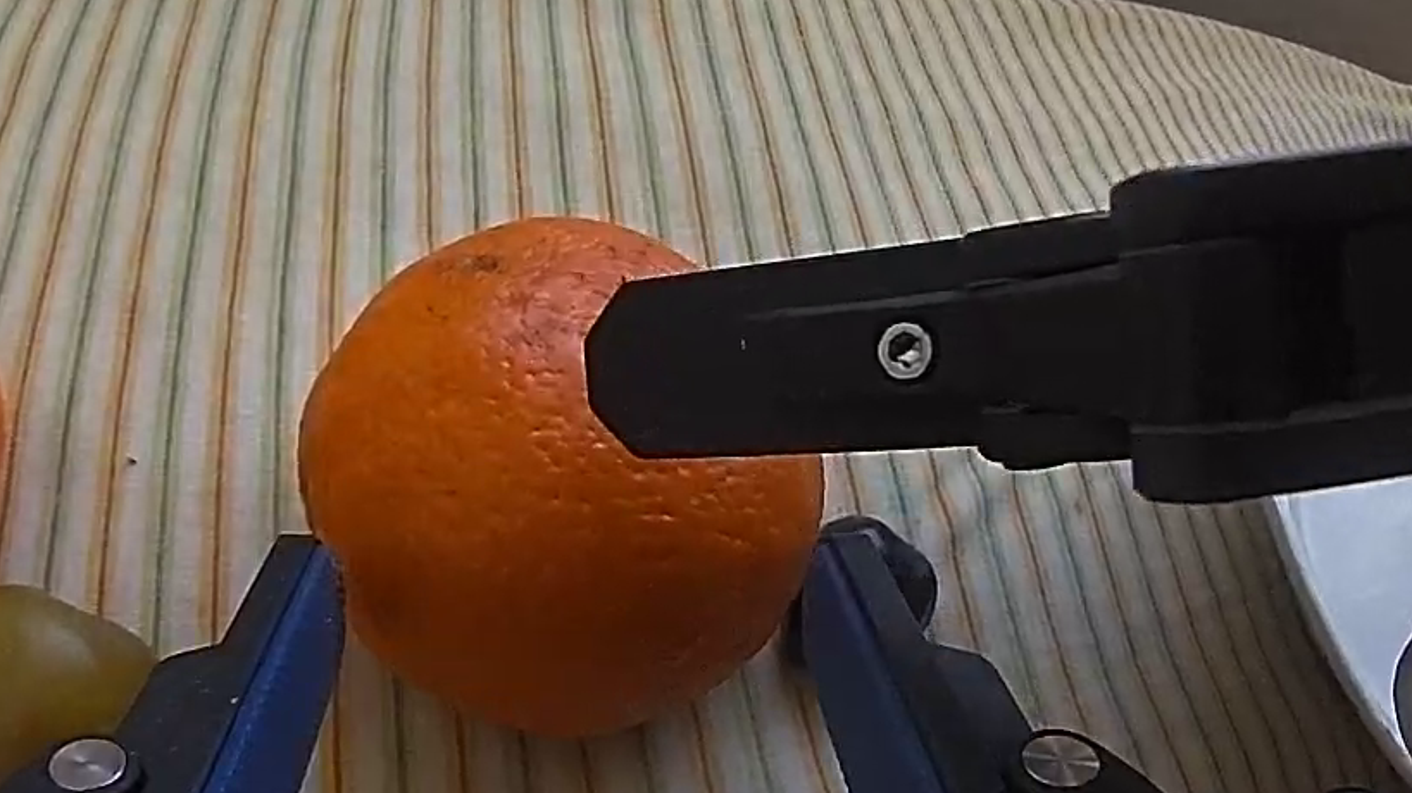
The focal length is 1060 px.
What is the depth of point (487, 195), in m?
0.211
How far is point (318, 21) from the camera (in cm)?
23.2
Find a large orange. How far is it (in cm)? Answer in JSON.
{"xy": [552, 581], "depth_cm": 11.8}
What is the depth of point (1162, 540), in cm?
19.3
